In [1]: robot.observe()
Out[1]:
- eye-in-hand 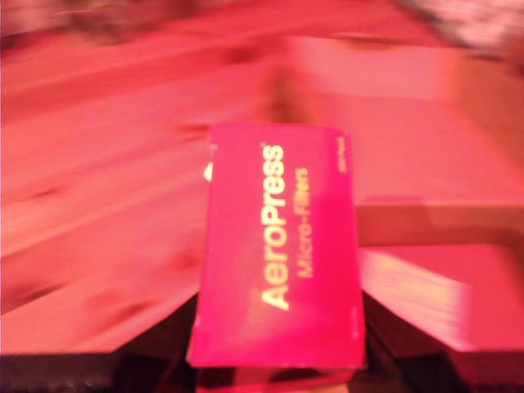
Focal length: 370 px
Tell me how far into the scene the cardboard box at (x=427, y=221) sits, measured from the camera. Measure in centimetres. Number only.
32
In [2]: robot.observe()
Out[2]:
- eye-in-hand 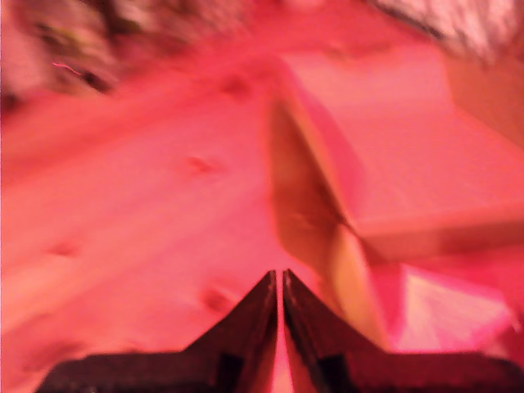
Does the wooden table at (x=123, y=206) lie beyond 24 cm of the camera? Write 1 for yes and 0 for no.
1
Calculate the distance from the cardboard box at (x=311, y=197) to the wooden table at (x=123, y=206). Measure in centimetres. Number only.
19
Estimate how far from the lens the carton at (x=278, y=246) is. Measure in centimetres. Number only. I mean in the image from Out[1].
8
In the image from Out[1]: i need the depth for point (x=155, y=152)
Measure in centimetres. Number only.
38
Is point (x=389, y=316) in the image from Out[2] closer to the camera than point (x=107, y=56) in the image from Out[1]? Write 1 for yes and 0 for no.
1
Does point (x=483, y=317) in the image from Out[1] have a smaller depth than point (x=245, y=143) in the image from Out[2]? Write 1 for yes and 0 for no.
1
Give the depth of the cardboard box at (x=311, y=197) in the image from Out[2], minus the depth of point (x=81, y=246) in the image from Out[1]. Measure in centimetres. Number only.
6
